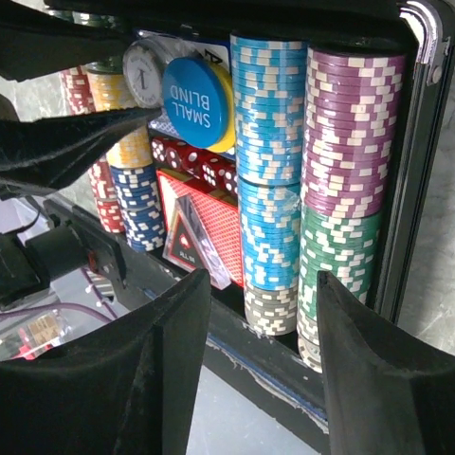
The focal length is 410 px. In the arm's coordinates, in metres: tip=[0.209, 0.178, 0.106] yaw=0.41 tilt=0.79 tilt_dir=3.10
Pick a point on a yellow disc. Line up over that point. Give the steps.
Yellow disc: pixel (224, 144)
Going straight down, the gripper lands at: (343, 223)
Gap right in the image ≈ -0.089 m
Gap up in the image ≈ 0.011 m
Image right, in the arm's axes = (cos(yaw), sin(yaw)) = (cos(0.41), sin(0.41)) = (0.917, 0.399)
Image up, in the arm's axes = (-sin(yaw), cos(yaw)) = (-0.399, 0.917)
Move = gap right · image right + gap up · image up = -0.089 · (0.917, 0.399) + 0.011 · (-0.399, 0.917) = (-0.086, -0.025) m
Goal = tip + move = (0.209, 0.178) + (-0.086, -0.025) = (0.123, 0.153) m
Distance to move = √((-0.086)² + (-0.025)²) = 0.090 m
Lined up already (within 0.02 m)? 0.090 ≥ 0.02, so no
